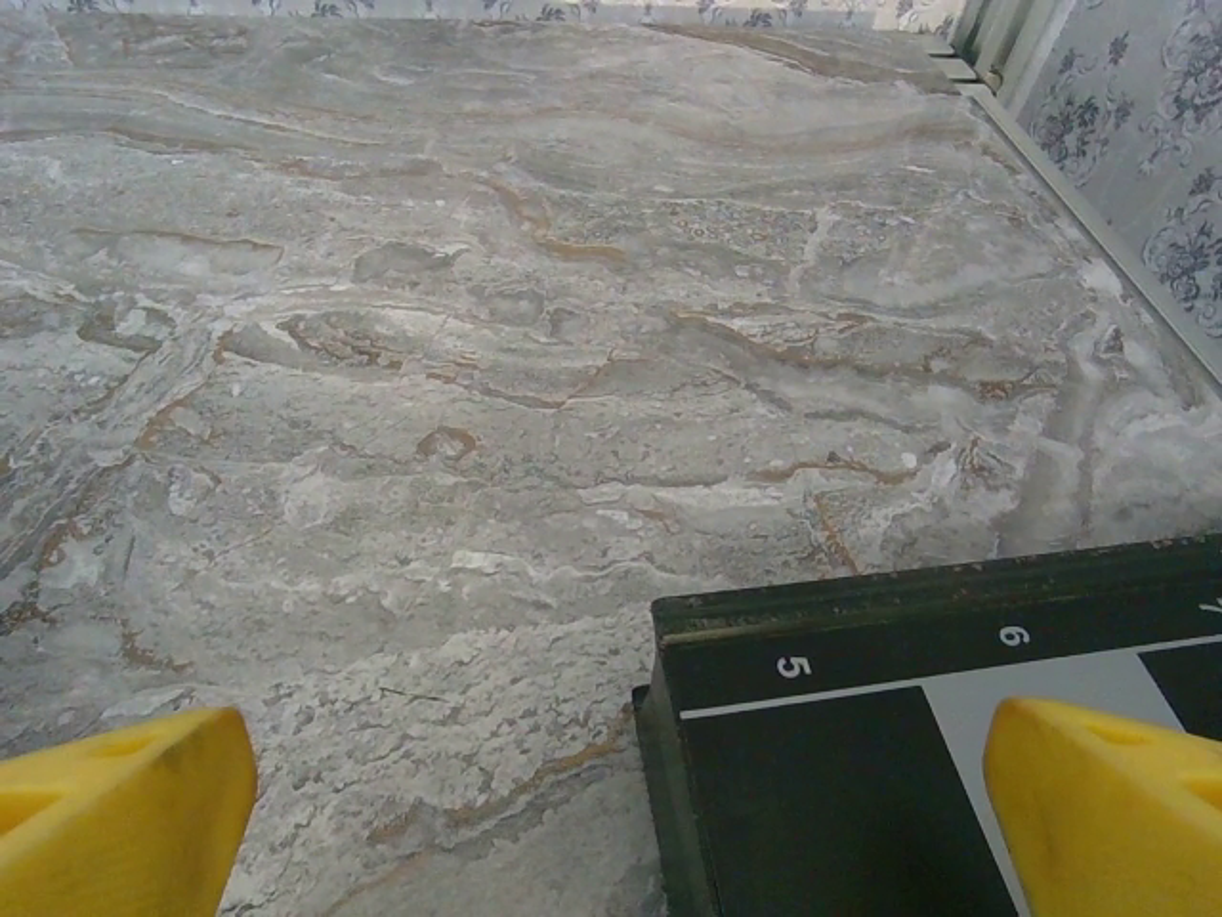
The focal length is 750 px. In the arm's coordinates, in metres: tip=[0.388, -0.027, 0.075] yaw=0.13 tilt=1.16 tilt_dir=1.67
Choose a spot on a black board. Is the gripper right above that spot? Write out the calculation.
Black board: at (841, 765)
Spot straight below the gripper: (602, 857)
Offset right in the picture ≈ 0.034 m
Offset up in the picture ≈ 0.004 m
Picture right, in the arm's axes = (cos(yaw), sin(yaw)) = (cos(0.13), sin(0.13)) = (0.992, 0.130)
Picture up, in the arm's axes = (-sin(yaw), cos(yaw)) = (-0.130, 0.992)
Move = offset right × picture right + offset up × picture up = 0.034 × (0.992, 0.130) + 0.004 × (-0.130, 0.992) = (0.033, 0.008) m
Target = tip + move = (0.388, -0.027) + (0.033, 0.008) = (0.421, -0.019) m
Length of the move = √(0.033² + 0.008²) = 0.034 m
Lined up (within 0.02 m)? 0.034 ≥ 0.02, so no
